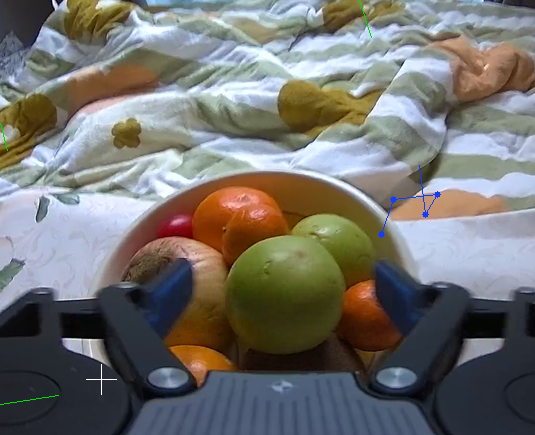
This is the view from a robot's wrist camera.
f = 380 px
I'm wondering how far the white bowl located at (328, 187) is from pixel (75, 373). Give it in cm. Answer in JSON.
{"result_cm": 20.7}
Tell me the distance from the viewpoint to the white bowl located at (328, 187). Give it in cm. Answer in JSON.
{"result_cm": 24.6}
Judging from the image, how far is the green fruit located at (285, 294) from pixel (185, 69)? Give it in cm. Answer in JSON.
{"result_cm": 75.5}
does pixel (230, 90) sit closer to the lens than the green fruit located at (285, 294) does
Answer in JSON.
{"result": false}
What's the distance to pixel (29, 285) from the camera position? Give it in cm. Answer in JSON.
{"result_cm": 28.2}
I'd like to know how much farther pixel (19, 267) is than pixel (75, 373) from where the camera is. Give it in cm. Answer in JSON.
{"result_cm": 24.1}
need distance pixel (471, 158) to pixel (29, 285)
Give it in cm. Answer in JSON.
{"result_cm": 57.6}
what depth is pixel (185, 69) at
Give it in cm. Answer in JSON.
{"result_cm": 78.9}
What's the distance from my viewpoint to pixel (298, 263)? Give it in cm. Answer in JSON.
{"result_cm": 15.0}
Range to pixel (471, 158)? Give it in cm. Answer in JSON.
{"result_cm": 51.7}
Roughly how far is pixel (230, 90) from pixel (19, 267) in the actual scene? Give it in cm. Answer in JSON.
{"result_cm": 49.9}
